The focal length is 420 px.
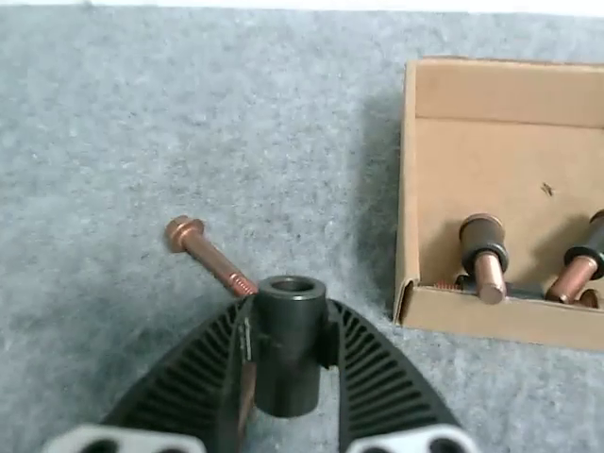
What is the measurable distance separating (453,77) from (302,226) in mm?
126

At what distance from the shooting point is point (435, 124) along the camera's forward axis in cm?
27.2

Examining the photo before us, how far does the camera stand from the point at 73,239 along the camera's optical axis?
22.0cm

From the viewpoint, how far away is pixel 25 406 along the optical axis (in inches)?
6.63

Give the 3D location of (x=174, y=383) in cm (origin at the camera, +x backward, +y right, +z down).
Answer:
(-8.7, -2.8, 3.2)

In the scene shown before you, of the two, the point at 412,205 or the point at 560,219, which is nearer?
the point at 412,205

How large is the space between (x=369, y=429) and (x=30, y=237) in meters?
0.214

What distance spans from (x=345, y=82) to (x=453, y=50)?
9.3cm

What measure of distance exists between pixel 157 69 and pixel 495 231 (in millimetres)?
264

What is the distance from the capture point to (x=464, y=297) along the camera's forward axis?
0.159 m

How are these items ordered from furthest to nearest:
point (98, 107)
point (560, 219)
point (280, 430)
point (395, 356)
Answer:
point (98, 107) > point (560, 219) > point (280, 430) > point (395, 356)

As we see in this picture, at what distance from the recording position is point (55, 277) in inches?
8.10

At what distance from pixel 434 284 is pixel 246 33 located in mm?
262

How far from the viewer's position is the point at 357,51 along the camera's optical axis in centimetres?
33.0

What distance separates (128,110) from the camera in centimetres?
28.7

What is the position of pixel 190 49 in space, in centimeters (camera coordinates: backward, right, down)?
(-33.5, -9.6, -13.9)

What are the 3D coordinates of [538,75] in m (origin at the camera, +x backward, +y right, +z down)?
(-0.243, 0.129, -0.087)

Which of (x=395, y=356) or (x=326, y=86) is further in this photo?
(x=326, y=86)

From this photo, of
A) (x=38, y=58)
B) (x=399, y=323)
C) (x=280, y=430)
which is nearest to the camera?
(x=280, y=430)

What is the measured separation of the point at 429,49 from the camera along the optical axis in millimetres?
330

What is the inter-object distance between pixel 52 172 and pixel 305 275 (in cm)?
16.6

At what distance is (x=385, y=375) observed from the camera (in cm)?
9.3

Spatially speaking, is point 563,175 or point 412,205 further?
point 563,175
